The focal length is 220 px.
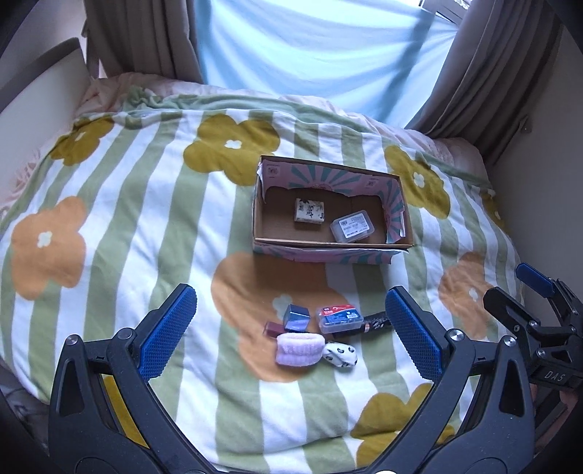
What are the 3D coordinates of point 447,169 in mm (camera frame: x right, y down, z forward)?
(655, -245, 739)

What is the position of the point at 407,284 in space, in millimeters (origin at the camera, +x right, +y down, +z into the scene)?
(283, 134, 477)

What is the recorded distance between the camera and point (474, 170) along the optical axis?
783 millimetres

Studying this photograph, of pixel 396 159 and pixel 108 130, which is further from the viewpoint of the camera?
pixel 396 159

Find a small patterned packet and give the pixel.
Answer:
[309,210]

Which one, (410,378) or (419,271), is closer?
(410,378)

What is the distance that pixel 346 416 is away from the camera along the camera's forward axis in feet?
0.902

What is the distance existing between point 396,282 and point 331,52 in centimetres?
92.3

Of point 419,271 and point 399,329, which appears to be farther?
point 419,271

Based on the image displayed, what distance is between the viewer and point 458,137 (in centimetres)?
83.4

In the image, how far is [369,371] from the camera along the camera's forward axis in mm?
339

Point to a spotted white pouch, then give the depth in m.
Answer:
(340,354), 0.337 m

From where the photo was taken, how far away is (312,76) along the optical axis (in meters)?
0.832

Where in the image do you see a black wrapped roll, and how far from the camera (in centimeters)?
[377, 322], 38.4 centimeters

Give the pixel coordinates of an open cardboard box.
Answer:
(406, 232)

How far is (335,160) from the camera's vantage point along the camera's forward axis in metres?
0.592

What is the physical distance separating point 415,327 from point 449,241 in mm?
632

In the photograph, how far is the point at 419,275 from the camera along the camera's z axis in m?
0.496

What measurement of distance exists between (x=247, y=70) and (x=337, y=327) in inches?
37.04

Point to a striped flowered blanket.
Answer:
(146, 226)

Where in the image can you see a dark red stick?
(271, 327)

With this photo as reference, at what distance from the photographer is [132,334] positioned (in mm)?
63

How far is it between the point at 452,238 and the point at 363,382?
492mm
